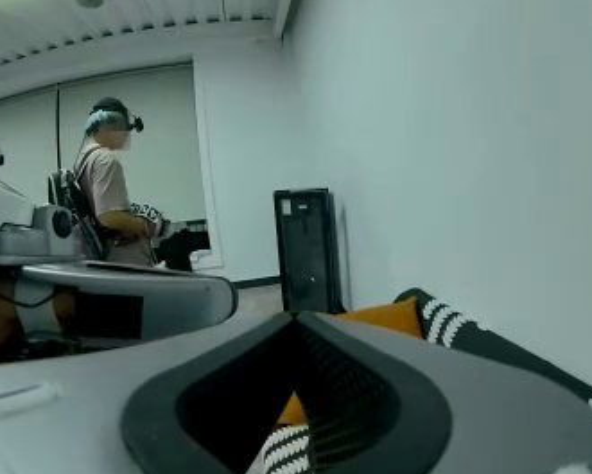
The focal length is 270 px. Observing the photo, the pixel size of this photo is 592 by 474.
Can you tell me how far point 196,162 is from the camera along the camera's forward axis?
107.99 inches

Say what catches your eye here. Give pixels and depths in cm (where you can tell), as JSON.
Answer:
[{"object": "striped seat", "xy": [275, 471]}, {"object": "black tower", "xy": [307, 248], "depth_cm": 182.4}]

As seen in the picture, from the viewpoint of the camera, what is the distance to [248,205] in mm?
2713

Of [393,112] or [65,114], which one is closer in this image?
[393,112]

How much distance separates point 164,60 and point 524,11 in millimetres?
3155

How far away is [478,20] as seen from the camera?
1.552ft

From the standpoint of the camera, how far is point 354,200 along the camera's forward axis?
4.942 ft

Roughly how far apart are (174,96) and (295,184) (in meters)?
1.654

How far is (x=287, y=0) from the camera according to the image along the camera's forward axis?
5.772ft

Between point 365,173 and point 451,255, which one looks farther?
point 365,173

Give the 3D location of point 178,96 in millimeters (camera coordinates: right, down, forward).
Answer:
(-1304, -1501, 2567)

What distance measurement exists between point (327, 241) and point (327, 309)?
48.1 centimetres

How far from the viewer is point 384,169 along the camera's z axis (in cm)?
112.8

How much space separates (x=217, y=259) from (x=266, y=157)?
118.3 cm

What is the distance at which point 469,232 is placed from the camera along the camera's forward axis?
71.6 centimetres

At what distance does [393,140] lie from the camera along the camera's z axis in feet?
3.328

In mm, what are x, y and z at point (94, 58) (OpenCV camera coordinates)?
(-2244, -1853, 2156)

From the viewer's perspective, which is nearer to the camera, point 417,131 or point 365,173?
point 417,131
